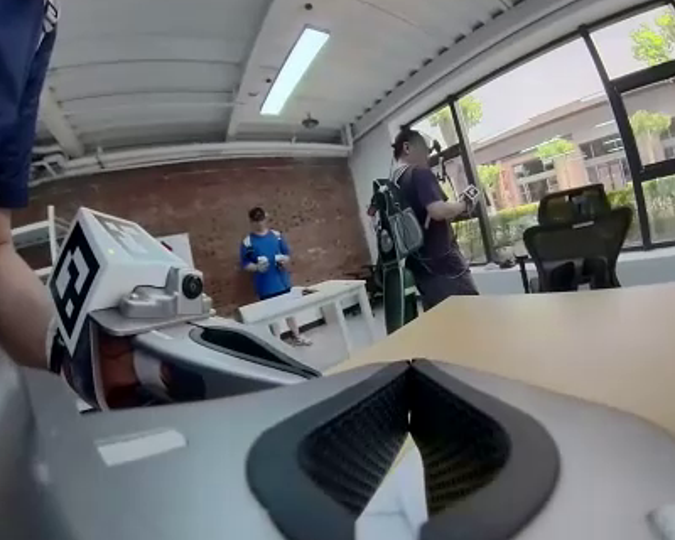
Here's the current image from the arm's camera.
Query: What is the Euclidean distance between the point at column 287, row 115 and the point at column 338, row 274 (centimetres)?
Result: 230
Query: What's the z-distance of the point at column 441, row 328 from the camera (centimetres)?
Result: 63
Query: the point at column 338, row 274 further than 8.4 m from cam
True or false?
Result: False
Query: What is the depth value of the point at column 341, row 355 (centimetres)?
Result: 244
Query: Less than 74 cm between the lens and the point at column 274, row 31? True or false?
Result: False
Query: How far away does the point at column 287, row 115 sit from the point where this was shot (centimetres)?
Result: 300
